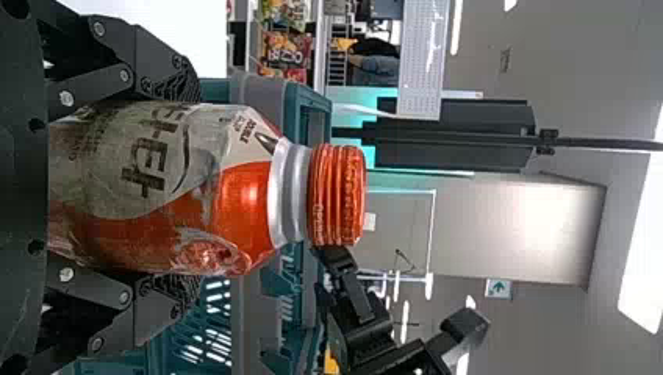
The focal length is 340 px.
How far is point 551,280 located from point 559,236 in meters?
0.315

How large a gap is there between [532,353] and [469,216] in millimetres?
1643

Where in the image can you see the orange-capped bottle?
(243, 203)

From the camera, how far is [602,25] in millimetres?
2445

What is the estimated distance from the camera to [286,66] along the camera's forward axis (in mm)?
1513

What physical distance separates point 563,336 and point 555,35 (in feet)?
8.365

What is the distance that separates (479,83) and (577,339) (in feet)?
11.238

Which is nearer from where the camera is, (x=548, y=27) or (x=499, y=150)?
(x=499, y=150)

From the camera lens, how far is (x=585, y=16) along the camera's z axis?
2.638m

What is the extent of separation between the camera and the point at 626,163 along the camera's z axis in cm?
207.8

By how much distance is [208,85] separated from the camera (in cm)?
29.0

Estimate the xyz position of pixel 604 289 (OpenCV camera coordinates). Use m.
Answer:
(1.762, 0.671, 2.166)

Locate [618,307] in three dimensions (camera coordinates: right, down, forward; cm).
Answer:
(169.7, 71.6, 198.4)

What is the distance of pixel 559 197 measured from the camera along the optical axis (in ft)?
7.366

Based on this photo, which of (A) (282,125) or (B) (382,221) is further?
(B) (382,221)

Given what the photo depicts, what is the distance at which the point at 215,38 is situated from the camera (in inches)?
26.44

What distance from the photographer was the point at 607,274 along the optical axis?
2155 mm

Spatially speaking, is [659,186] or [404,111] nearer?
[404,111]
